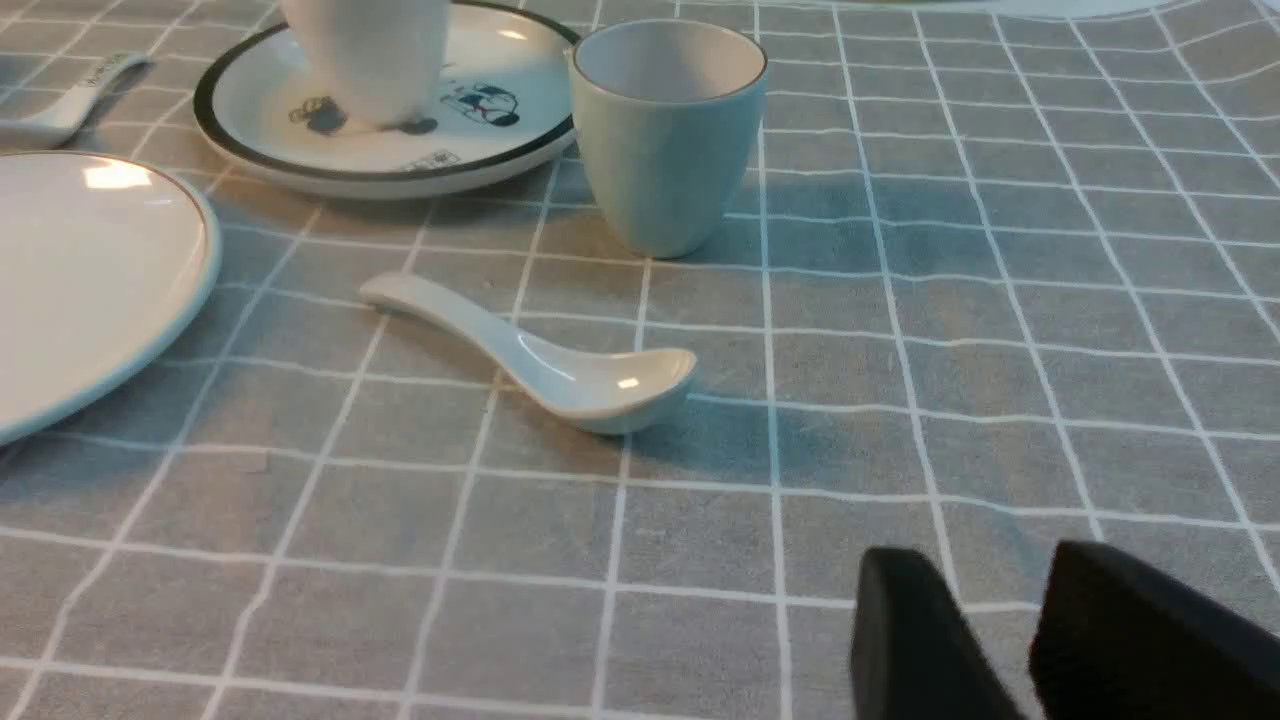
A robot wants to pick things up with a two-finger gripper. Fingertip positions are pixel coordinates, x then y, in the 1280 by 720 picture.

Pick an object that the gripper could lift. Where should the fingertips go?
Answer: [[475, 404], [549, 326]]

